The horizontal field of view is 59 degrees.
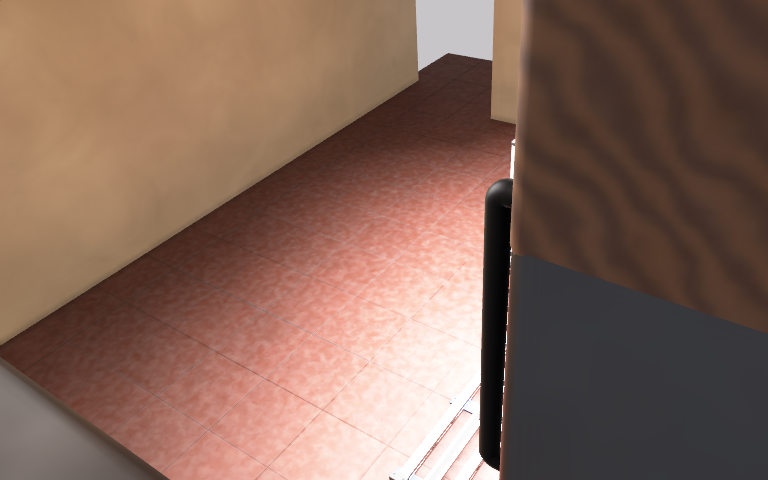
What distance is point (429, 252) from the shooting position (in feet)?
12.651

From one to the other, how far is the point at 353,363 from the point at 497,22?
2.835 m

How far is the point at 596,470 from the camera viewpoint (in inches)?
24.27

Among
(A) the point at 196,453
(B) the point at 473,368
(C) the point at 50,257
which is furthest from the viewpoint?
(C) the point at 50,257

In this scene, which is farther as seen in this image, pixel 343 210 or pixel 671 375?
pixel 343 210

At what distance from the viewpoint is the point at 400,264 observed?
378.1cm

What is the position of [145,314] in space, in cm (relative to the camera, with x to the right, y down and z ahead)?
(-126.4, 39.5, 356.9)

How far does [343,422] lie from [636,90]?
2.647 meters

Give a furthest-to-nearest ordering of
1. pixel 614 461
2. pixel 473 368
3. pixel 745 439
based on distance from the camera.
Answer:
1. pixel 473 368
2. pixel 614 461
3. pixel 745 439

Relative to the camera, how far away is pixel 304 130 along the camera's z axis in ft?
16.064

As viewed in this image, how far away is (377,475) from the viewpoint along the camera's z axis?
266.5cm

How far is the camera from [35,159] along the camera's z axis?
3.306 metres

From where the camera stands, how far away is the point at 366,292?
3599 millimetres

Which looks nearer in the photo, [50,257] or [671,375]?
[671,375]

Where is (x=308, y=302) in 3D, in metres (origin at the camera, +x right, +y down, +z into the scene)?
(-0.399, 0.331, 3.562)

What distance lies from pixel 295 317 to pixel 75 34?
1761 mm

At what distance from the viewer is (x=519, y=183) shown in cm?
50.6

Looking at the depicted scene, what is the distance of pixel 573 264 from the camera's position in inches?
20.18

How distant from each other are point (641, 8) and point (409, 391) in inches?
108.04

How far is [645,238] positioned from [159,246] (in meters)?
3.935

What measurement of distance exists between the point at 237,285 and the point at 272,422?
1021mm

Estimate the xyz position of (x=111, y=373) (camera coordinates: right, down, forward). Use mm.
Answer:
(-1305, 639, 3225)

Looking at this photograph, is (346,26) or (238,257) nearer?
(238,257)
